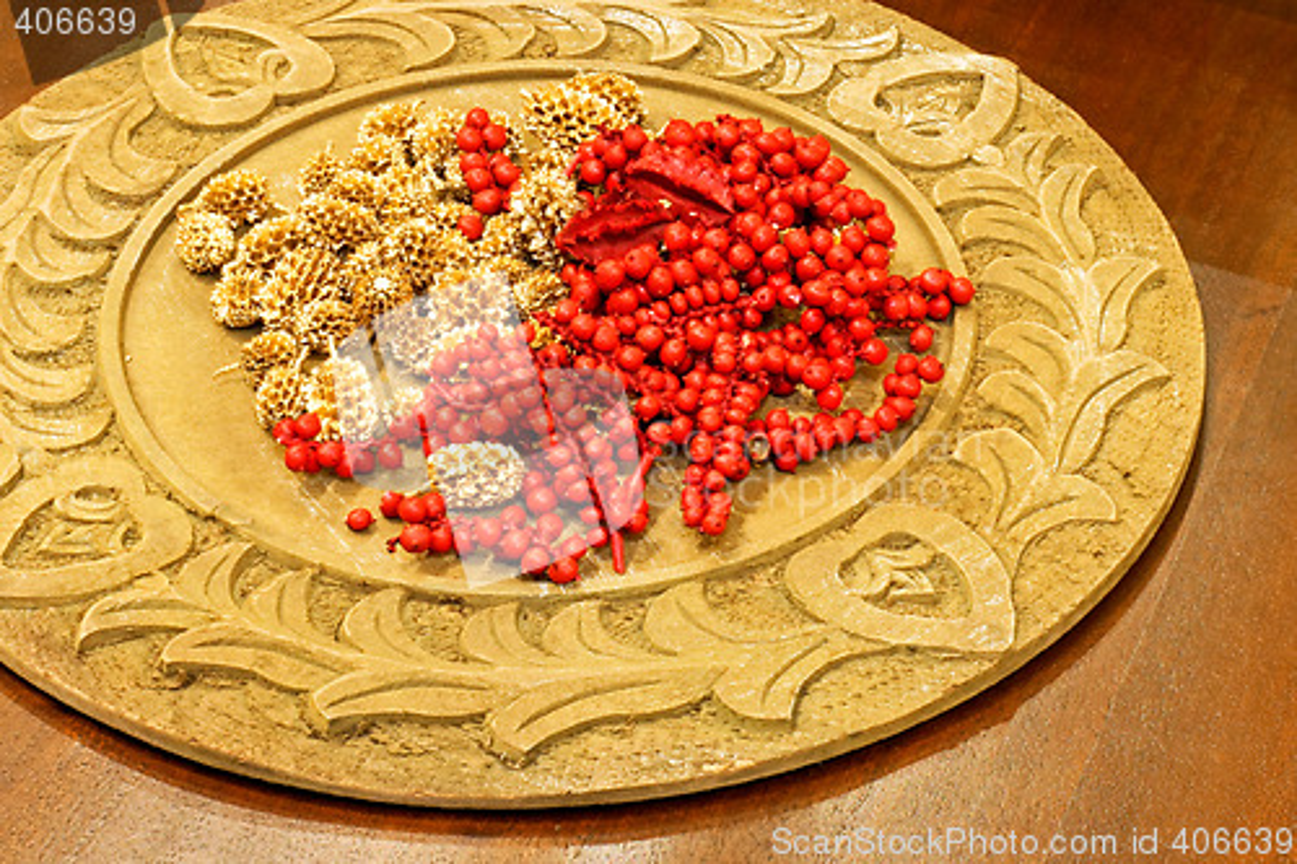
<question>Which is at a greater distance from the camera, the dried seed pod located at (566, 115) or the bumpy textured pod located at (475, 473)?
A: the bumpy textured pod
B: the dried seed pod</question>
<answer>B</answer>
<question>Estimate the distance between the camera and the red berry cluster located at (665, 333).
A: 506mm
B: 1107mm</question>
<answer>A</answer>
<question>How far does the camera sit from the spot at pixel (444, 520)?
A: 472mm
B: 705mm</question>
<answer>A</answer>
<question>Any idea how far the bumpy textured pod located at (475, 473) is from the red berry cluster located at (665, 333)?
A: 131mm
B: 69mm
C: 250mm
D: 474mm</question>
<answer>B</answer>
